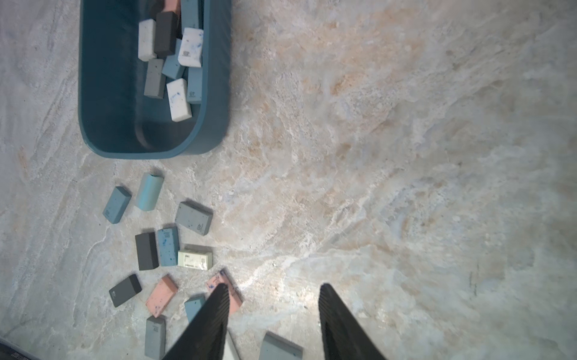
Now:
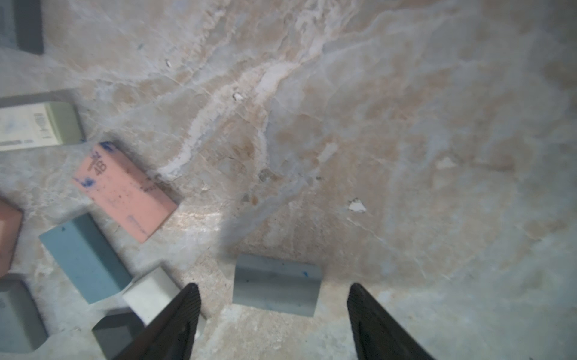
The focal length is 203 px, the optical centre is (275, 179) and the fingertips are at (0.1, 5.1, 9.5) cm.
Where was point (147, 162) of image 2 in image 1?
[234, 281]
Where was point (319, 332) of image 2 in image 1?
out of view
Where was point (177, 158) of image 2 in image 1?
[246, 282]
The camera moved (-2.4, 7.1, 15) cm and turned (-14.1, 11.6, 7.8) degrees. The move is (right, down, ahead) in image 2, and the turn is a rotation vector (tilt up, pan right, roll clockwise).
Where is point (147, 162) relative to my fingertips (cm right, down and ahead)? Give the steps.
Same point in image 1: (234, 281)
Lens distortion: small, but non-square pixels can throw off triangulation
Estimated depth ≈ 10.3 cm
Right of the camera = (x - centre x) · depth / focal length = (147 - 275) · 10.3 / 203 = -6.5 cm
Down from the camera = (y - centre y) · depth / focal length = (162 - 179) · 10.3 / 203 = -0.9 cm
Offset = (right, down, depth) - fingertips = (-6.5, -0.9, 10.3) - (0.1, 5.1, 9.5) = (-6.6, -6.0, 0.8) cm
Would closing now pinch that exact spot? no
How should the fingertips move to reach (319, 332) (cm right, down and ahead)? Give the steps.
Same point in image 1: out of view, so can't triangulate
Estimated depth ≈ 12.3 cm
Right of the camera ≈ 2.7 cm
Down from the camera ≈ 8.7 cm
Offset = (right, down, depth) - fingertips = (2.7, 8.7, 12.3) - (0.1, 5.1, 9.5) = (2.6, 3.6, 2.8) cm
Would closing now pinch that exact spot? no
